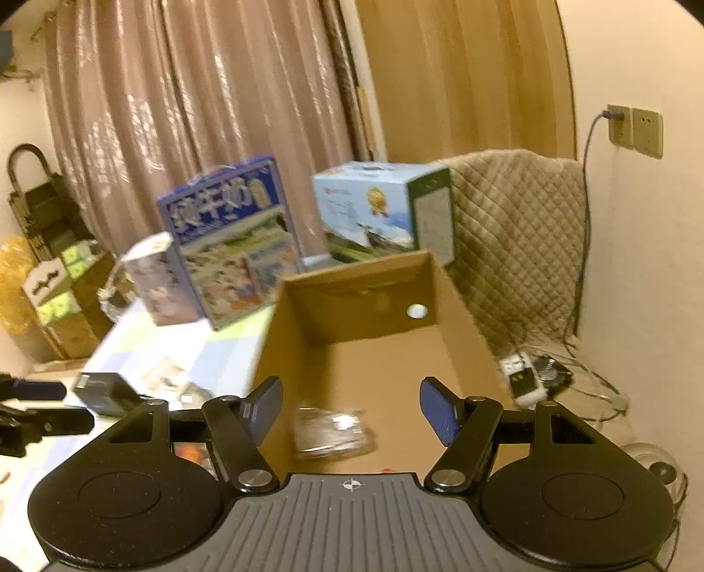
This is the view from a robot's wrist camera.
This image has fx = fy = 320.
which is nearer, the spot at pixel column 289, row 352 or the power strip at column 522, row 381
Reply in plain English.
That would be the spot at pixel column 289, row 352.
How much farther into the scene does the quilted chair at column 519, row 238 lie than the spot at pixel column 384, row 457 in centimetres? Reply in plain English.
By about 37.2 centimetres.
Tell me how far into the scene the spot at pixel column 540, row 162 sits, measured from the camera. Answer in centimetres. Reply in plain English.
Its depth is about 62.7 centimetres.
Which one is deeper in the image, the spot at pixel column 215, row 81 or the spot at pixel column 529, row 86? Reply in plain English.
The spot at pixel column 215, row 81 is more distant.
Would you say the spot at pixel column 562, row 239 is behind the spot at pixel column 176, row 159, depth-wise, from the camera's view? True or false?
False.
